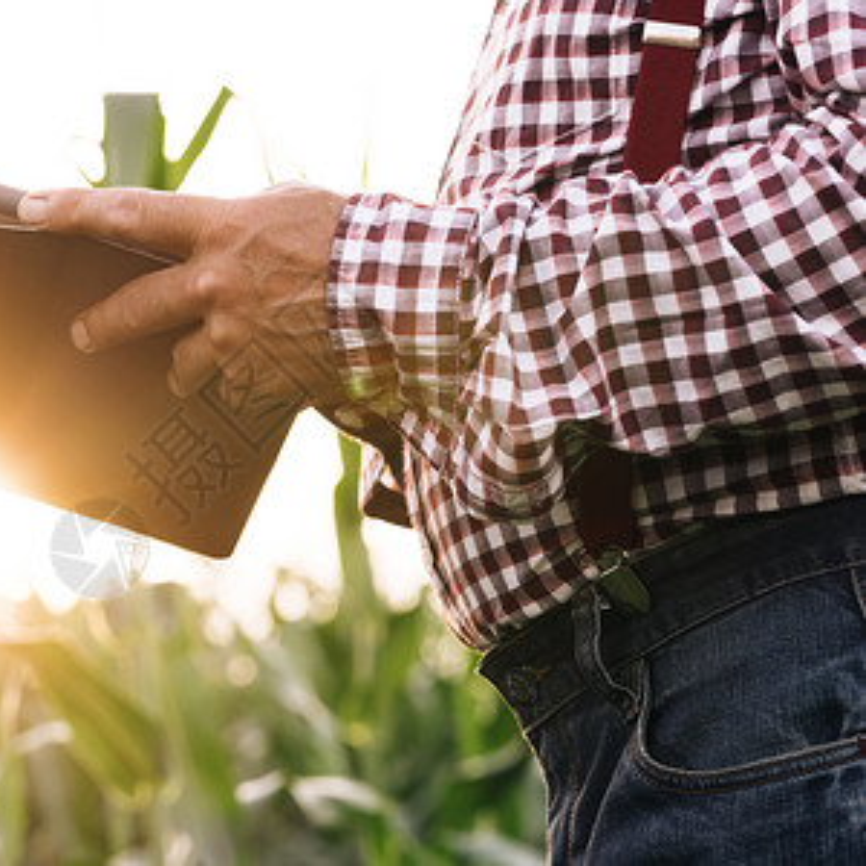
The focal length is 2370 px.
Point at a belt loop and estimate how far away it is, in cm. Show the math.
Position in the image: (593, 653)
Opposite edges: (578, 593), (624, 720)
Size in the image = sqrt((624 - 578)^2 + (720 - 593)^2) = 135 px
True size: about 6.3 cm
Depth = focal length * true size / size in the image = 2370 * 6.3 / 135 = 110.6 cm
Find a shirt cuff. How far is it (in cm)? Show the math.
Position in the image: (402, 307)
Opposite edges: (396, 197), (408, 434)
Size in the image = sqrt((408 - 396)^2 + (434 - 197)^2) = 237 px
True size: about 10.8 cm
Depth = focal length * true size / size in the image = 2370 * 10.8 / 237 = 108.0 cm
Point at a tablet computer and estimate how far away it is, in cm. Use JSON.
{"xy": [64, 394], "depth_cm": 117.3}
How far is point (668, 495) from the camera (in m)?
1.084
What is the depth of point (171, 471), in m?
1.201
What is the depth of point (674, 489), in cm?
108.2
